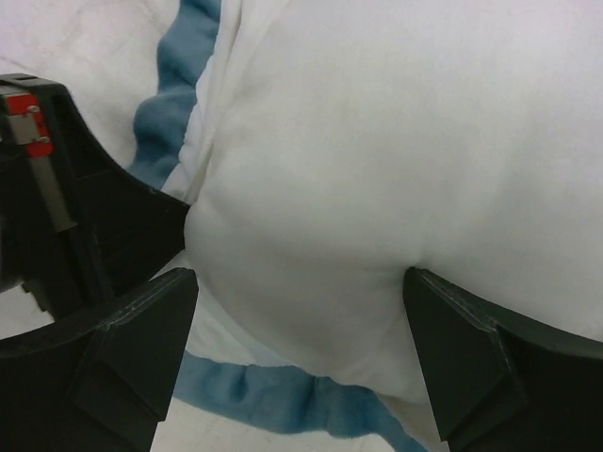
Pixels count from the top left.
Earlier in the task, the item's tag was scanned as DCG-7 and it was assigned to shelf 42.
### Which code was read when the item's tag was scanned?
DCG-7

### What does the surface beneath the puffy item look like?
It is a pale, off-white surface.

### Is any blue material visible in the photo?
Yes, there is some.

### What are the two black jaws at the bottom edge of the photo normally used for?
They are normally used for gripping and holding objects.

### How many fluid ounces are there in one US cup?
There are 8 US fluid ounces in one US cup.

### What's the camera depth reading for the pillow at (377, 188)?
Around 13.5 cm

